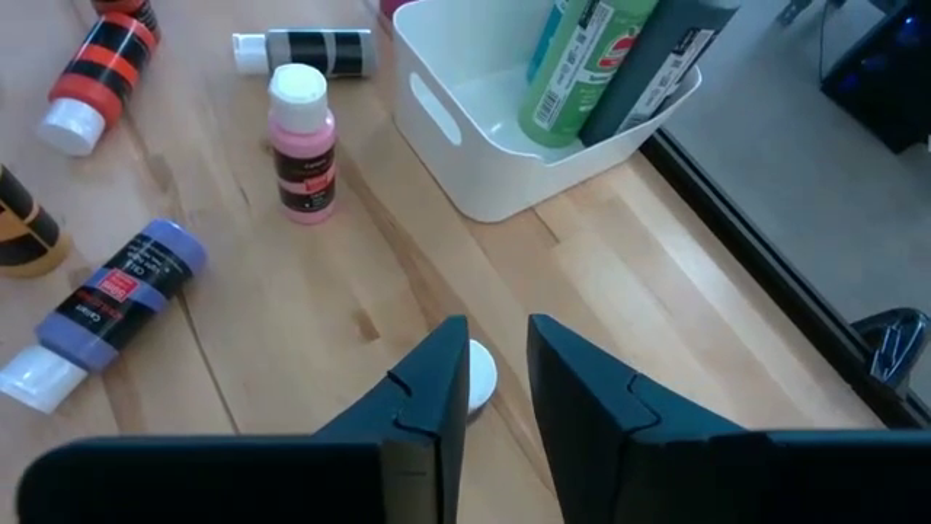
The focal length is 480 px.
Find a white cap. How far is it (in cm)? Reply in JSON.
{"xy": [73, 124], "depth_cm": 26.7}
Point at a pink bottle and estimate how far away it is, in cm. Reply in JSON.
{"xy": [301, 122], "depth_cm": 23.0}
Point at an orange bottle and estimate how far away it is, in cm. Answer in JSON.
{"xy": [92, 89], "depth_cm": 27.7}
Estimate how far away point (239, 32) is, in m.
0.369
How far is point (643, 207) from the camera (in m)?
0.374
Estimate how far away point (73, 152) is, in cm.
27.8
